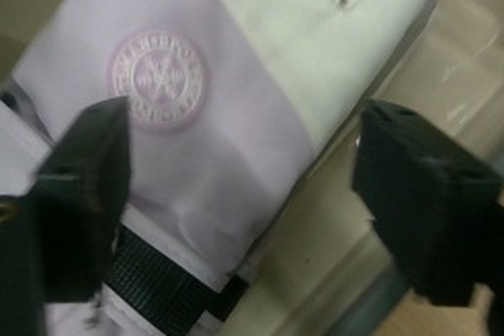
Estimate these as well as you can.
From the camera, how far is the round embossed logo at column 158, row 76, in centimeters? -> 13.1 cm
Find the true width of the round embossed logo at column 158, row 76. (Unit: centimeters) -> 2.8 cm
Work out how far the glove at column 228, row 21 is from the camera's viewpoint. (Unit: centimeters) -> 13.9 cm
